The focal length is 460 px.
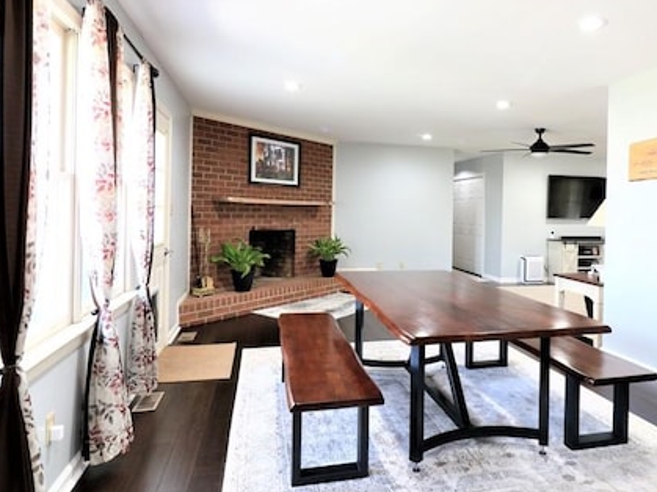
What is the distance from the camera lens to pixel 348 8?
2.39m

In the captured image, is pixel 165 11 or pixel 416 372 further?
pixel 165 11

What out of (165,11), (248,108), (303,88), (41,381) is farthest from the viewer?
(248,108)

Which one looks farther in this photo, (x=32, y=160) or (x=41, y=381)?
(x=41, y=381)

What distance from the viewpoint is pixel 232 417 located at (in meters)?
2.77

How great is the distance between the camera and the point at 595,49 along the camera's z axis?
2720 millimetres

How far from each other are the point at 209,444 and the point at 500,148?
6.20 meters

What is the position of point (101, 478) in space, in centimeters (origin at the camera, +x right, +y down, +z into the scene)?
(-97, 100, 221)

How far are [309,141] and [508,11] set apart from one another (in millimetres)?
4707

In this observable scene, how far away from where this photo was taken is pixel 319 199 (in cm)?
699

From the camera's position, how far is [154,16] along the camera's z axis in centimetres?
270

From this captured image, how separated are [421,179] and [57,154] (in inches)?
243

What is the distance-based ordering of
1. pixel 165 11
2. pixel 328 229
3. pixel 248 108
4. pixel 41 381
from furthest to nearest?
pixel 328 229, pixel 248 108, pixel 165 11, pixel 41 381

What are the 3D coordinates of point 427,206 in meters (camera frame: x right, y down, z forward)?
(1.68, -0.68, 7.64)

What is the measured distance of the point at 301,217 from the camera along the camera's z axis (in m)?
6.77

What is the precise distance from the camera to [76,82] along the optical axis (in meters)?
2.15

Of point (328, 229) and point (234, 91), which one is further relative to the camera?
point (328, 229)

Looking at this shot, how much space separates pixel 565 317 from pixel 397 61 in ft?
6.82

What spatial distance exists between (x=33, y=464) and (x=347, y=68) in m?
2.93

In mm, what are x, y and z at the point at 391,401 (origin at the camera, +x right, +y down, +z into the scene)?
(403, 962, 2911)

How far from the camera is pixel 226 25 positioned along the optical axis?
9.01 ft

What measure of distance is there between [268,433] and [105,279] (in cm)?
113

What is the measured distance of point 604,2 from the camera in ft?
6.90
